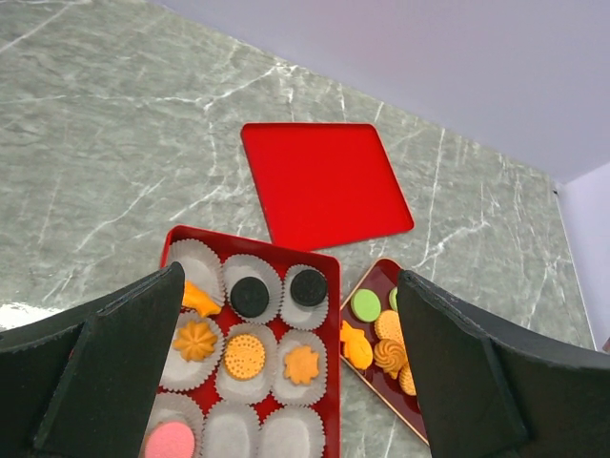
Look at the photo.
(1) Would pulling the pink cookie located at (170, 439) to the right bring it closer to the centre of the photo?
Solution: yes
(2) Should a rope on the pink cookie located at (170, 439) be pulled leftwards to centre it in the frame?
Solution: no
